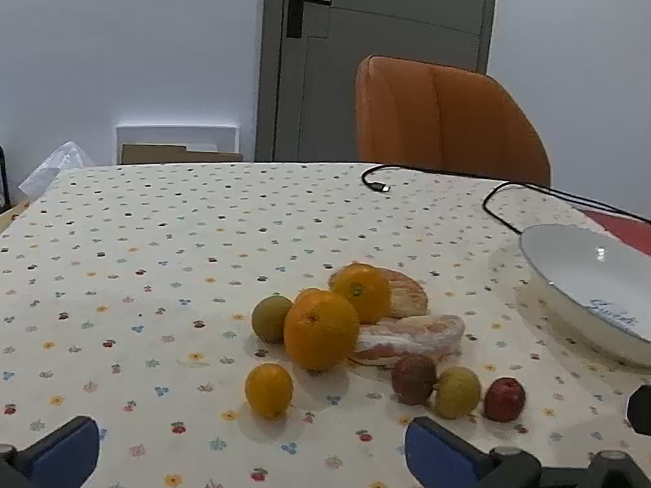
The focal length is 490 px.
Check whether the width of the orange fruit near (x=322, y=325) is under 0.069 meters.
a: No b: Yes

b: Yes

Need the closer of the white plate and the greenish-brown round fruit near (x=268, y=316) to the camera.
a: the white plate b: the greenish-brown round fruit

b: the greenish-brown round fruit

